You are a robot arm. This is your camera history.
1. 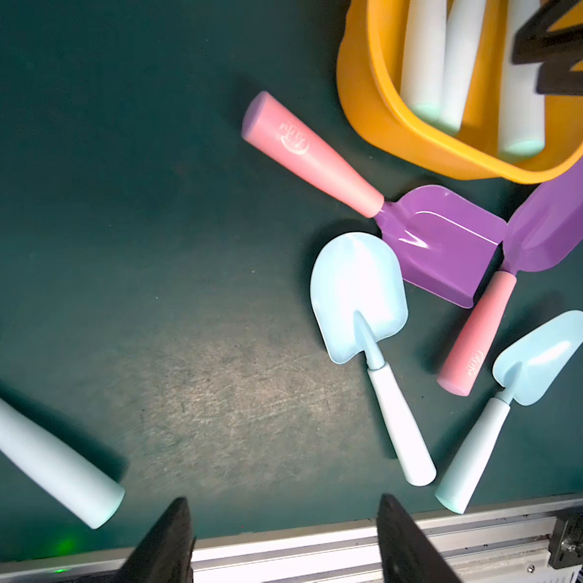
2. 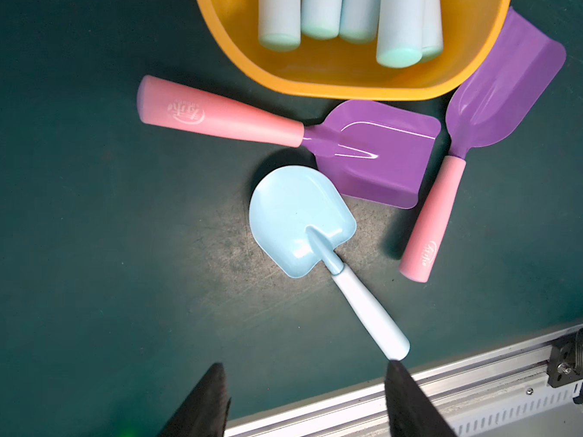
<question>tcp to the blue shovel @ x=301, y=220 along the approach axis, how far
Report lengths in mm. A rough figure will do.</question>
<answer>134 millimeters</answer>
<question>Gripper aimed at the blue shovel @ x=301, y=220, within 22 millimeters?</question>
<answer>no</answer>
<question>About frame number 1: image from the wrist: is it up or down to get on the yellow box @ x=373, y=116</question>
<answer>up</answer>
